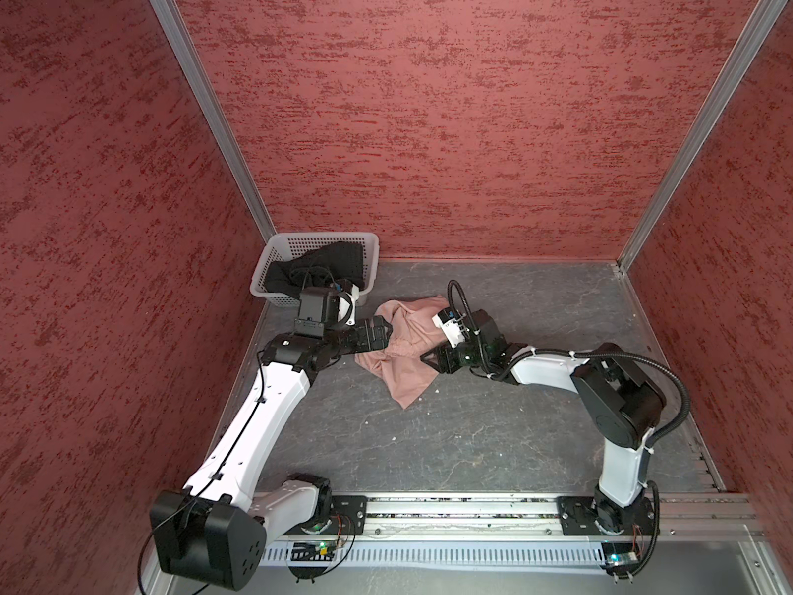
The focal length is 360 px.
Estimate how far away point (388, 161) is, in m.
0.98
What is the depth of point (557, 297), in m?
1.15
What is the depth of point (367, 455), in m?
0.84
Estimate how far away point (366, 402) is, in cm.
92.0
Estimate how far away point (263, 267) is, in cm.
108.6
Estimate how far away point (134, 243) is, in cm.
66.2
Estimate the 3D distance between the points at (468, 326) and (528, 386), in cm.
31.0
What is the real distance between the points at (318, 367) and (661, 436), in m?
0.52
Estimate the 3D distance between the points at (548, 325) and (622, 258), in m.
0.42
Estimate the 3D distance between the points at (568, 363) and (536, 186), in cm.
63.3
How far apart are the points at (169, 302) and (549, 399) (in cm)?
90.4
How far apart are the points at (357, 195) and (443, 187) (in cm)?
26.0
